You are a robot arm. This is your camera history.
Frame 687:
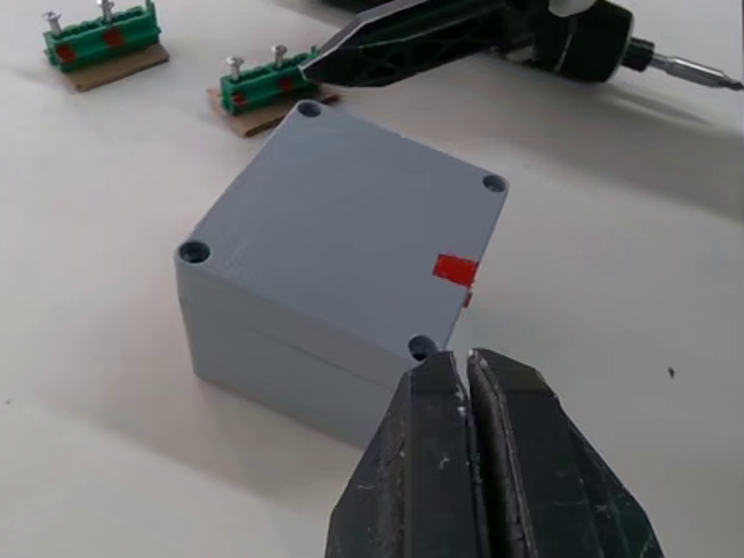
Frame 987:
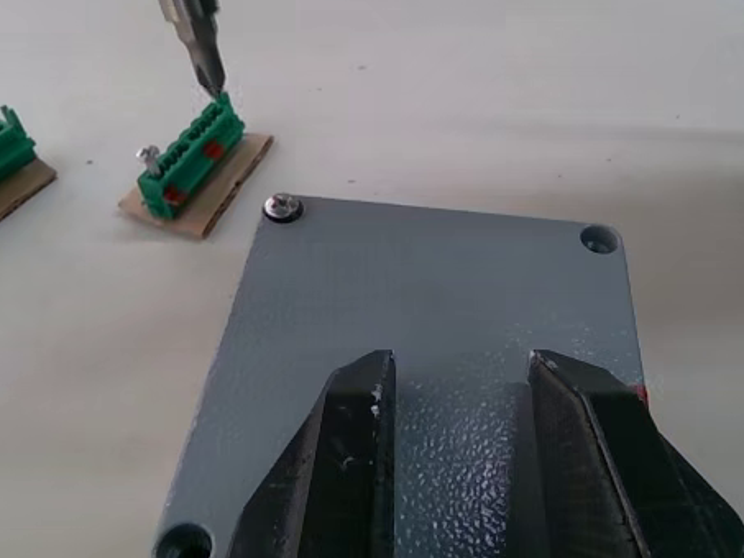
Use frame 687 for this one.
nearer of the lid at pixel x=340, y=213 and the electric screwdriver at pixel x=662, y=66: the lid
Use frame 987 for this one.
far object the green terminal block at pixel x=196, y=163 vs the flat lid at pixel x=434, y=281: the green terminal block
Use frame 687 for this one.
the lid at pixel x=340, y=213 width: 7 centimetres
